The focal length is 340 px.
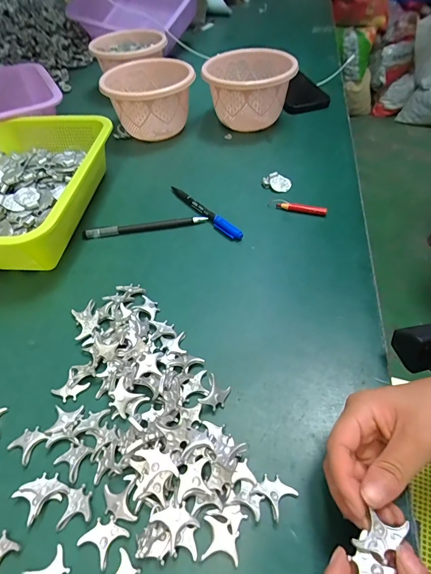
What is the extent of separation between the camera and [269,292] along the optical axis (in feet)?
1.165

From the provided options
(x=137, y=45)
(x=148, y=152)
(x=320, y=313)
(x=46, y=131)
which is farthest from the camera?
(x=137, y=45)

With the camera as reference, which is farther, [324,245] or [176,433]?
[324,245]

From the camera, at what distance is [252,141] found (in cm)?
54.8

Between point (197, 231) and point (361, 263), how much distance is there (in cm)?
19.1

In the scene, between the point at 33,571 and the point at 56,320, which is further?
the point at 56,320

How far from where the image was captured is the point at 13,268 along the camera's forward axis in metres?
0.382

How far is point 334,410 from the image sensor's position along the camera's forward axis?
0.273 meters

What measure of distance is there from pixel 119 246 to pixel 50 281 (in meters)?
0.086

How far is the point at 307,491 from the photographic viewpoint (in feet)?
0.779

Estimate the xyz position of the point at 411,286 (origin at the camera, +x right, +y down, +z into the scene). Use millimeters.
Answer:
(774, -1, 1339)

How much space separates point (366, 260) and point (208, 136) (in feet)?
1.124

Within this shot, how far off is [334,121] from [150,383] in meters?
0.516

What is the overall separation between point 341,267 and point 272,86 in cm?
29.8

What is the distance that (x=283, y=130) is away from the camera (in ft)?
1.845

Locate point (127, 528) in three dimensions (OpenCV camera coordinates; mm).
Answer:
(-60, 163, 229)

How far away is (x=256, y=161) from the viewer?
1.647ft

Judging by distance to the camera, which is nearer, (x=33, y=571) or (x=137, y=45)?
(x=33, y=571)

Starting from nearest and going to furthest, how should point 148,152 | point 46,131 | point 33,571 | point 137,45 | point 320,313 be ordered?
point 33,571 < point 320,313 < point 46,131 < point 148,152 < point 137,45

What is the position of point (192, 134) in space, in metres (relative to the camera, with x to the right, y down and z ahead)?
(-0.040, -0.260, 0.577)

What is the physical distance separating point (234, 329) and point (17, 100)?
2.061ft

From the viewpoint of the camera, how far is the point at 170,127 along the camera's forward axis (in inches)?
21.47

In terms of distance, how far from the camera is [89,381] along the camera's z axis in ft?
0.979
